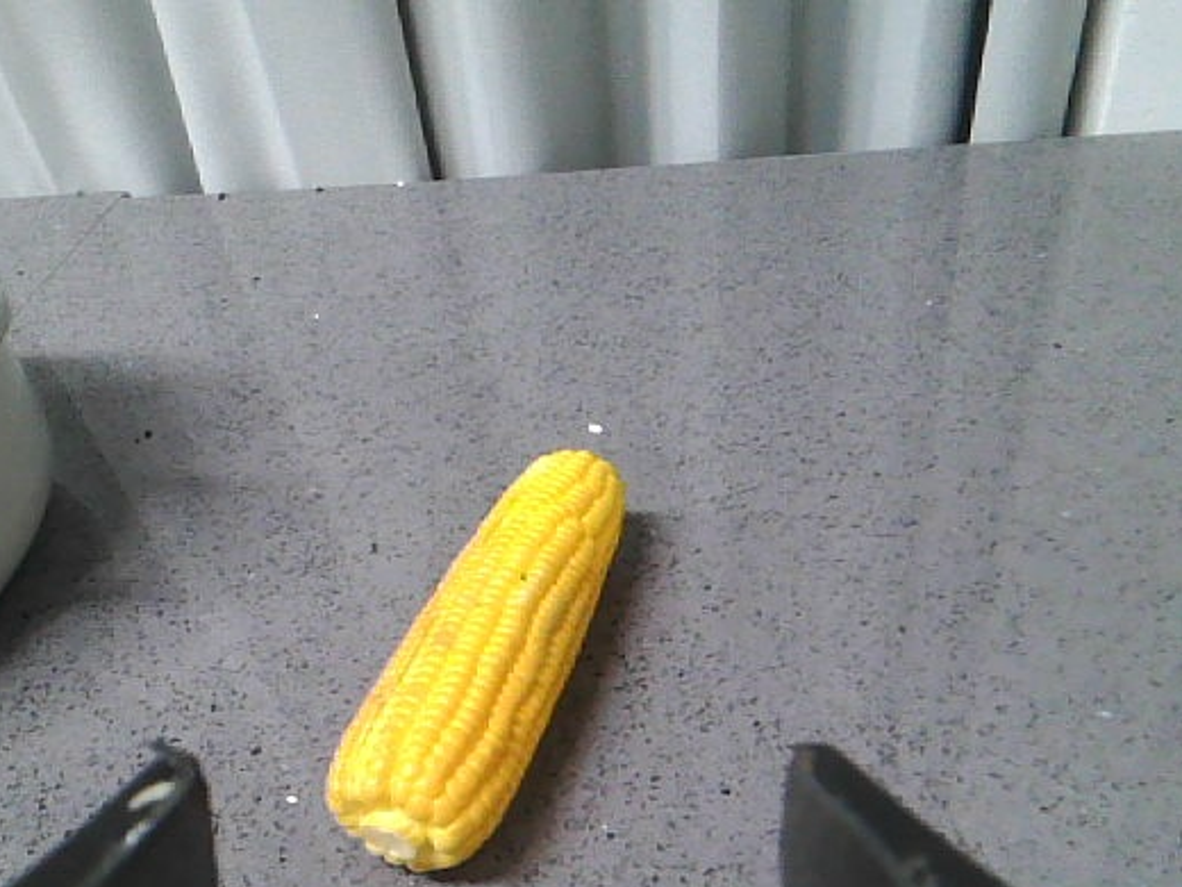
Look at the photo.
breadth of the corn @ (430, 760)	4.8 cm
